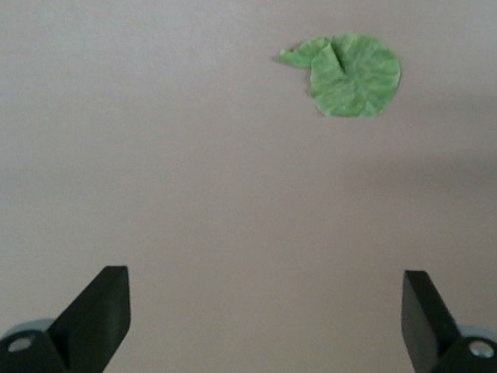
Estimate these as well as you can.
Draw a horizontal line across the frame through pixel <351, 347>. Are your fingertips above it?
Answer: yes
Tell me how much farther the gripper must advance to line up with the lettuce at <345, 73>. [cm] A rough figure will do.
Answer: 42 cm
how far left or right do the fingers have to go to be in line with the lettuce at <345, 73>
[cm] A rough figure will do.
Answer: right 7 cm
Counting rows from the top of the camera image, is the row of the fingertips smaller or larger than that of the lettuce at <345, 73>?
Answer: larger
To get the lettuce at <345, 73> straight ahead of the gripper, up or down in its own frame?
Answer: up
